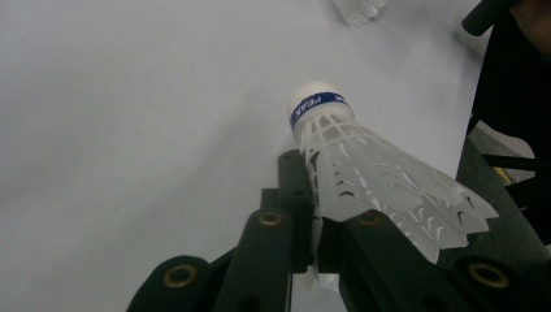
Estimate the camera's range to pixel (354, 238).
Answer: Estimated at 67 millimeters.
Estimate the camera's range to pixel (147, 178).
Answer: Estimated at 124 millimeters.
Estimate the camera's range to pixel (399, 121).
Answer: Estimated at 201 millimeters.
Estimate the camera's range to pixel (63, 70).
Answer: Estimated at 132 millimeters.
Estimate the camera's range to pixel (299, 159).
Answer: Estimated at 112 millimeters.
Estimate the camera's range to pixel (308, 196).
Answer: Estimated at 82 millimeters.
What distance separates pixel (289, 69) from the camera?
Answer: It's roughly 186 millimeters from the lens.
